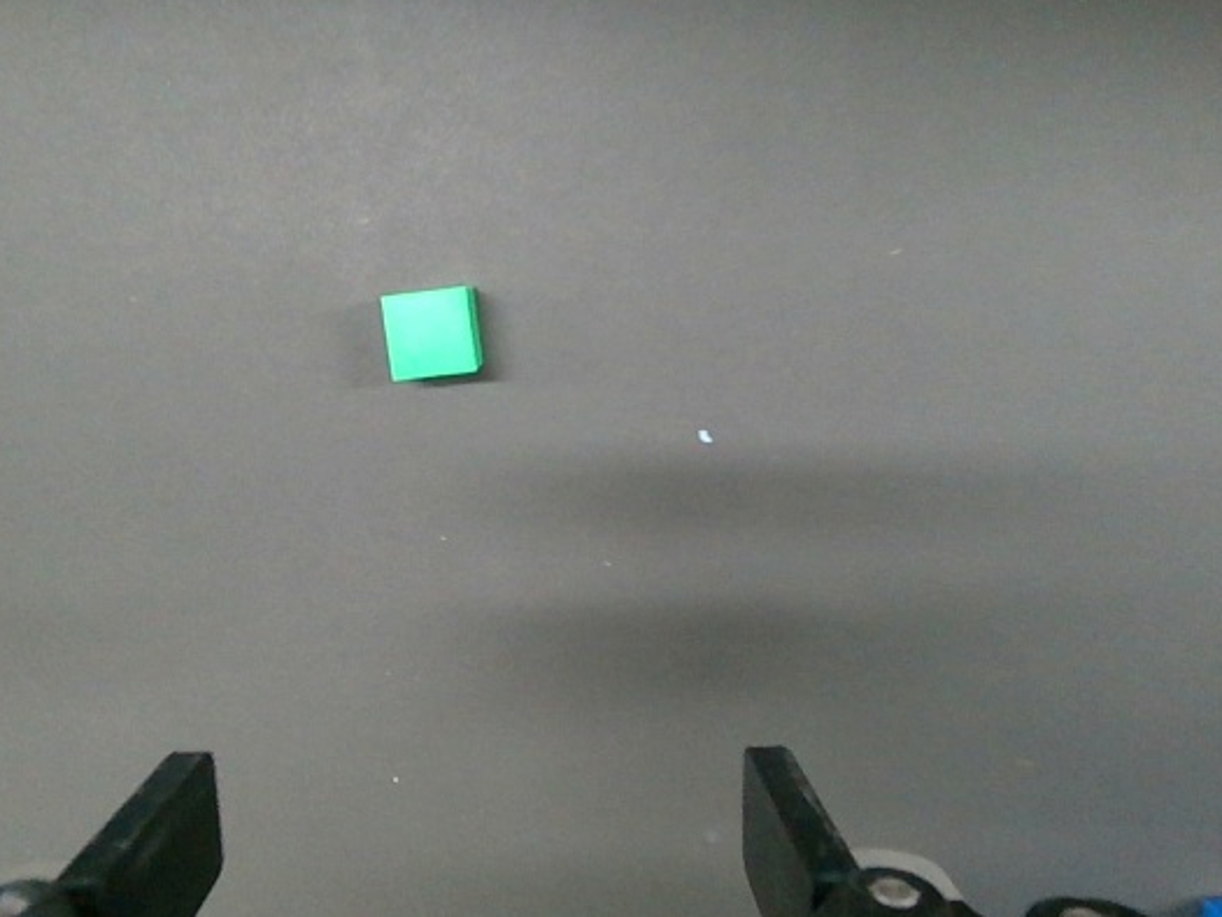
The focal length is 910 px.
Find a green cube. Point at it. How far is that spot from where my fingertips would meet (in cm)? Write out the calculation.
Where the fingertips would meet: at (483, 809), depth ~ 16.4 cm
Green cube: at (431, 329), depth ~ 37.1 cm
Ahead = object depth - fingertip depth = 37.1 - 16.4 = 20.7 cm
Right of the fingertips ~ -3.4 cm
Down from the fingertips ~ -11.9 cm
Straight-line distance = sqrt(ahead**2 + right**2 + down**2) = sqrt(20.7**2 + (-3.4)**2 + (-11.9)**2) = 24.1 cm
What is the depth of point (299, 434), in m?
0.41
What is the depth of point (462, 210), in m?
0.39
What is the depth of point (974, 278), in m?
0.40
